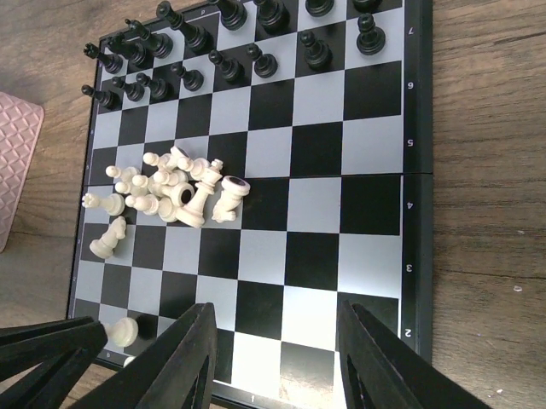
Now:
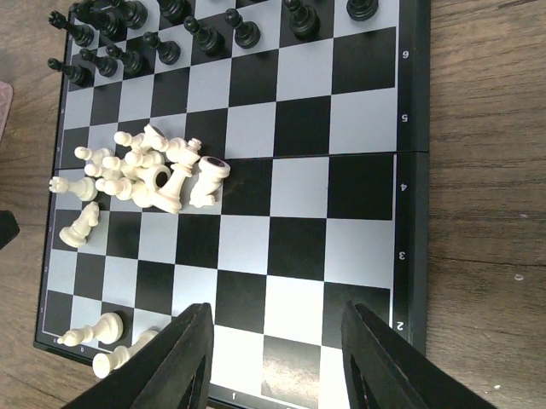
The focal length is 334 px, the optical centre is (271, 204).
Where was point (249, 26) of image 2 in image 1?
[268, 58]
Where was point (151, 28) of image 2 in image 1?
[176, 58]
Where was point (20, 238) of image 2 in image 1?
[48, 249]
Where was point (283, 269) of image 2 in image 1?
[299, 280]
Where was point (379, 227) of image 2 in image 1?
[388, 242]
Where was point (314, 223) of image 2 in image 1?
[328, 238]
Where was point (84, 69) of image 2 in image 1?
[113, 94]
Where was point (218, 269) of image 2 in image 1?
[238, 280]
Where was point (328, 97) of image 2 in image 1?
[340, 123]
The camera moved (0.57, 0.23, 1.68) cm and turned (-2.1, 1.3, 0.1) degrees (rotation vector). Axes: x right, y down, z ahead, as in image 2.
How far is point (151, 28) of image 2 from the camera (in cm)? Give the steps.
Same point in image 1: (176, 58)
Lens distortion: small
Without the rotation = (176, 58) rotated by (2.1, -1.3, -0.1) degrees = (166, 42)
Parallax in x = 166 − 151 = 15 px
Pixels from centre = 166 − 271 = -105 px
Depth = (focal length × move right − pixels from centre × move ahead) / parallax = (334 × 0.57 − (-105) × 1.68) / 15 = (190.38 − (-176.4)) / 15 = 366.78 / 15 = 24.5 cm
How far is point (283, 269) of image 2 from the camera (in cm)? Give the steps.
Same point in image 1: (299, 280)
Lens distortion: small
Without the rotation = (299, 280) rotated by (2.1, -1.3, -0.1) degrees = (291, 267)
Parallax in x = 291 − 283 = 8 px, too small to triangulate
Depth ≈ 17.6 cm
